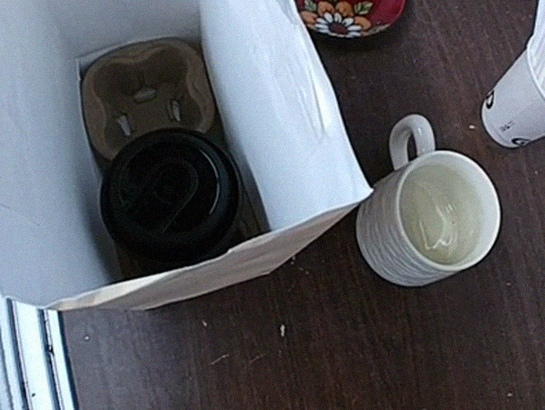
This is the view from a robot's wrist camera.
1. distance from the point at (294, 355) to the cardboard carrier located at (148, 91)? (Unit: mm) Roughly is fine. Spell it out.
two hundred sixty-four millimetres
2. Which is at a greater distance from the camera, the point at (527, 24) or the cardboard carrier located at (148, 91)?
the point at (527, 24)
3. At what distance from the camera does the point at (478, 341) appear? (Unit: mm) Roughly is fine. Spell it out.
three hundred ninety-five millimetres
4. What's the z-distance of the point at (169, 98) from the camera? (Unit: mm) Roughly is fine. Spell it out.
four hundred eleven millimetres
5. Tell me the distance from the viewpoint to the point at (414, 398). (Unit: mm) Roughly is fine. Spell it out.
three hundred seventy-seven millimetres
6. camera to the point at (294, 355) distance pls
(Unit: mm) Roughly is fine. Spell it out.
three hundred seventy-five millimetres
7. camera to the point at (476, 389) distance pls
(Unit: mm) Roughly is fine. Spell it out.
three hundred eighty-four millimetres
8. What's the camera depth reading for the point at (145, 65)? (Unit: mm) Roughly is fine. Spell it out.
three hundred eighty-three millimetres
